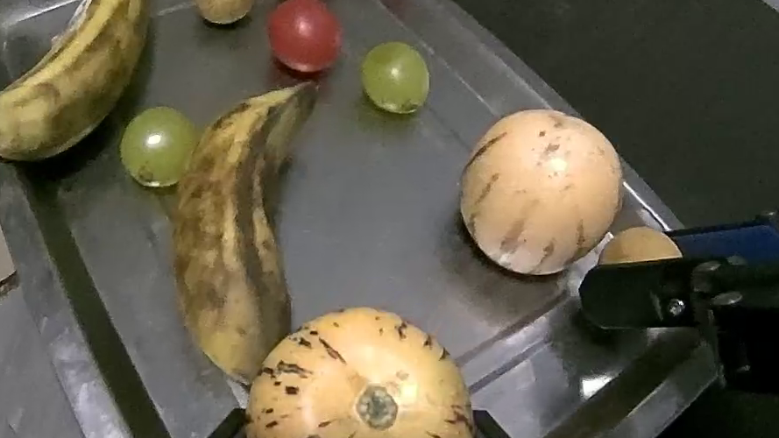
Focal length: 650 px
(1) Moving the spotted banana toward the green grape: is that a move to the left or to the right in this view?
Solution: Right.
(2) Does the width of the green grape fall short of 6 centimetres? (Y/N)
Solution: Y.
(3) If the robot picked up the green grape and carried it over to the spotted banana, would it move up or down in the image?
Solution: Down.
